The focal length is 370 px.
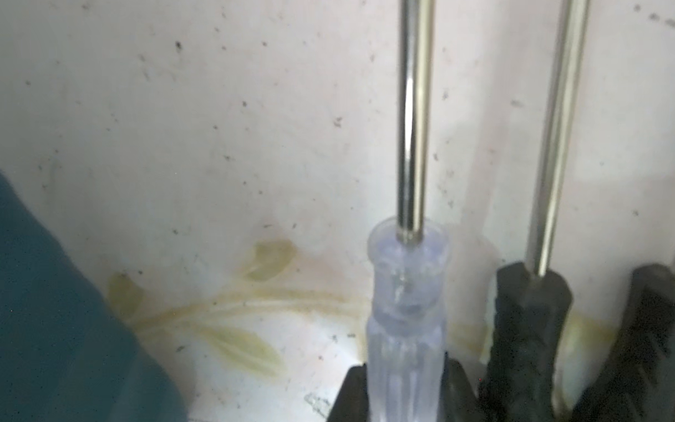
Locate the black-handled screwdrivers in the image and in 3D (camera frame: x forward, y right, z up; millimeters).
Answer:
[529, 335], at (77, 41, -25)

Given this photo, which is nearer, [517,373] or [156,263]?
[517,373]

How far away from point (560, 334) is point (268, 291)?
7.6 cm

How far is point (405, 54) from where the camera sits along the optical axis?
77mm

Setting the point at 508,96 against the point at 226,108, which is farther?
the point at 226,108

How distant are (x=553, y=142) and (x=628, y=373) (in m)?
0.046

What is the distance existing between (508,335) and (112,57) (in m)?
0.118

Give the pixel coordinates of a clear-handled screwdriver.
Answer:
(404,363)

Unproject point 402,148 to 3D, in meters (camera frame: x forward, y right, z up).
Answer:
(0.082, 0.015, 0.013)

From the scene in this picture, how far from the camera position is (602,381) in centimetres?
7.6

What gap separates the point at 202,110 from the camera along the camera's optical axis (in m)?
0.100

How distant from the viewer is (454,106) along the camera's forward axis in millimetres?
77

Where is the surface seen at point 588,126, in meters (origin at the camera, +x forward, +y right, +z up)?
(0.068, 0.052, 0.016)

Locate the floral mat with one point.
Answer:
(218, 75)

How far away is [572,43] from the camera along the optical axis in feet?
0.212

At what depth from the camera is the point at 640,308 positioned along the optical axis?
6.7 cm

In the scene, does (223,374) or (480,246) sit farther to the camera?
(223,374)

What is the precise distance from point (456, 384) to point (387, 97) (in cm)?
6.1

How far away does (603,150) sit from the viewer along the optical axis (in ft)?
0.225

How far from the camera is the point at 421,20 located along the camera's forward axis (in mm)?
73
